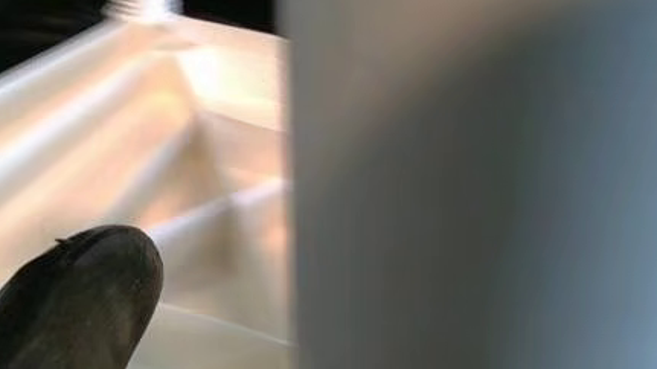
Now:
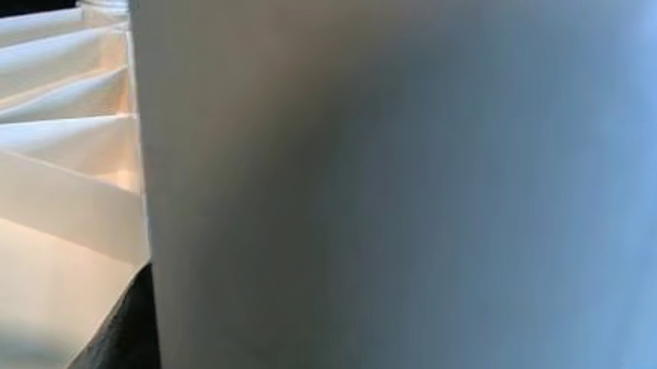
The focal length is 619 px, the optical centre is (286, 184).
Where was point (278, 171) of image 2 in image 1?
out of view
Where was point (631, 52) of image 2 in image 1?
out of view
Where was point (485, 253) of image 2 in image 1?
out of view
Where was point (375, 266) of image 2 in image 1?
out of view
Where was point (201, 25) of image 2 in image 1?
out of view
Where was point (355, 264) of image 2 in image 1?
out of view
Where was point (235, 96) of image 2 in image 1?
out of view
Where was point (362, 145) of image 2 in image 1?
out of view
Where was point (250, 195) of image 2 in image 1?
out of view
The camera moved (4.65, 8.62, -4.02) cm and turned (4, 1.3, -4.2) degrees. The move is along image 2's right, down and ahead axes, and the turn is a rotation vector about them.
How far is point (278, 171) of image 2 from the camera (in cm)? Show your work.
In image 1: out of view, so can't triangulate
Estimated depth ≈ 5.1 cm
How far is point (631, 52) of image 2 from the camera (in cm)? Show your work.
In image 1: out of view, so can't triangulate
Estimated depth ≈ 4.7 cm
